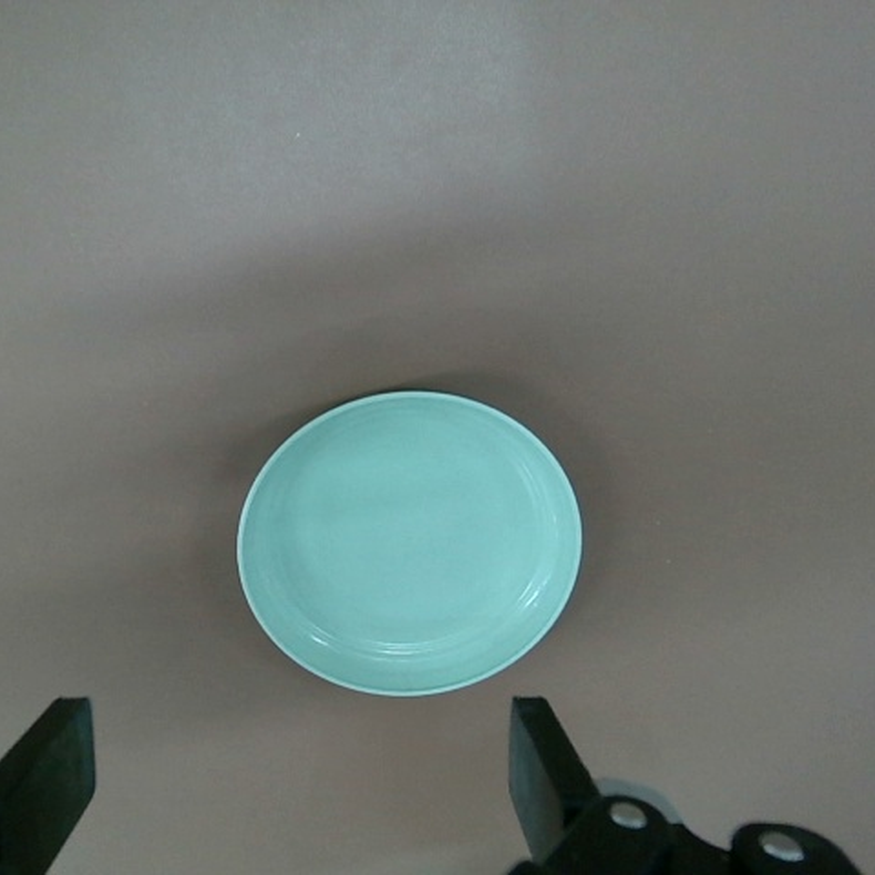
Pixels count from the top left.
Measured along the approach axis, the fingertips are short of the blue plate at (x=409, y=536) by 26 cm.
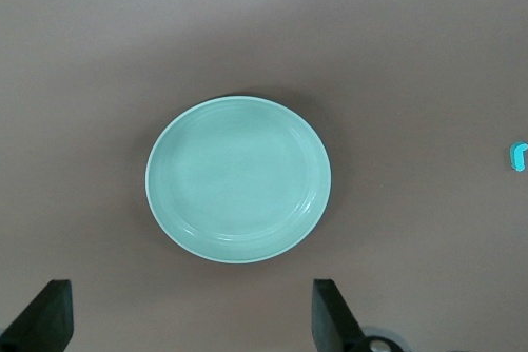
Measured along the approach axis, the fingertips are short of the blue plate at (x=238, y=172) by 29 cm.
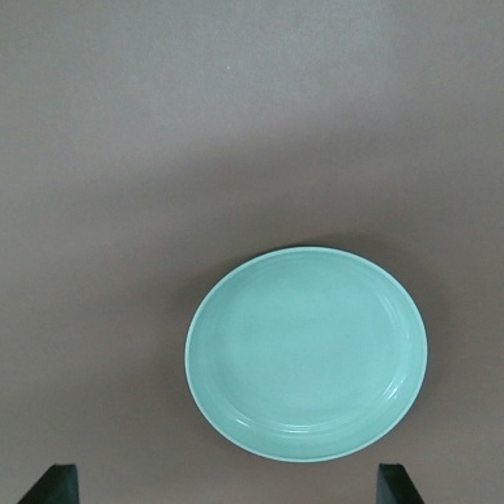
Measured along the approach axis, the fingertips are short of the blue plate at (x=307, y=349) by 27 cm.
